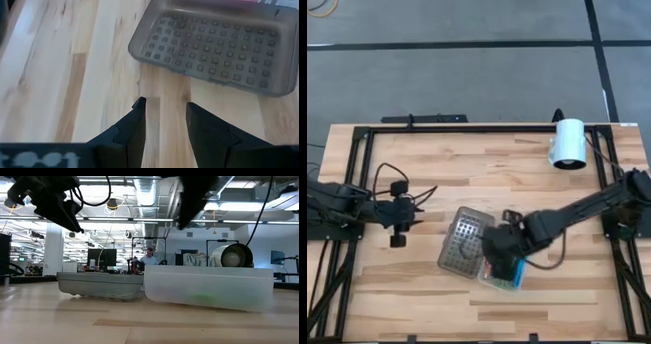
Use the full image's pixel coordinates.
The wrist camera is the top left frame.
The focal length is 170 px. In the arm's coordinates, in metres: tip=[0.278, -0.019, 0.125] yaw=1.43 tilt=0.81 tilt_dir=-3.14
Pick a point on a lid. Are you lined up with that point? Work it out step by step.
Lid: at (218, 42)
Spot straight below the gripper: (175, 139)
Offset right in the picture ≈ 0.076 m
Offset up in the picture ≈ 0.142 m
Picture right, in the arm's axes = (cos(yaw), sin(yaw)) = (cos(1.43), sin(1.43)) = (0.140, 0.990)
Picture up, in the arm's axes = (-sin(yaw), cos(yaw)) = (-0.990, 0.140)
Move = offset right × picture right + offset up × picture up = 0.076 × (0.140, 0.990) + 0.142 × (-0.990, 0.140) = (-0.130, 0.095) m
Target = tip + move = (0.278, -0.019) + (-0.130, 0.095) = (0.148, 0.076) m
Length of the move = √((-0.130)² + 0.095²) = 0.161 m
Lined up (within 0.02 m)? 0.161 ≥ 0.02, so no
